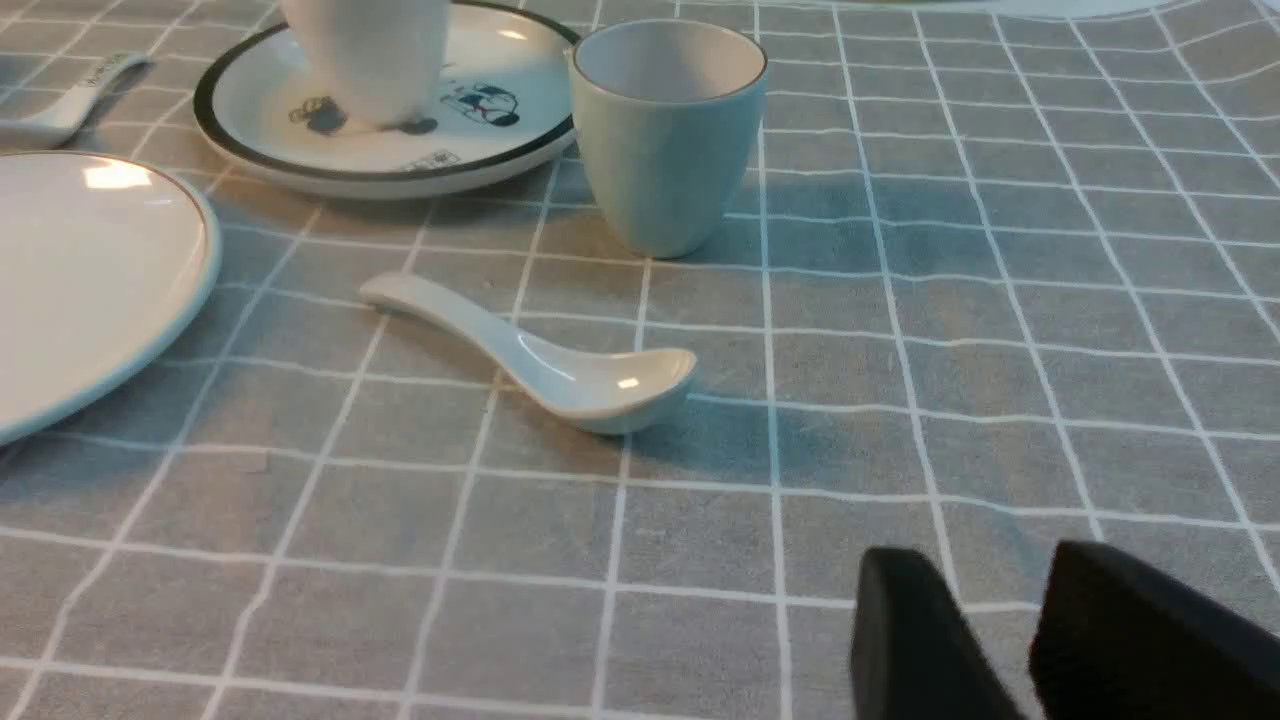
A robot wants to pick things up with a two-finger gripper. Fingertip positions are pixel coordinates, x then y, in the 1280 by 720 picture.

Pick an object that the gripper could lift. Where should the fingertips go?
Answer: [[475, 404], [549, 326]]

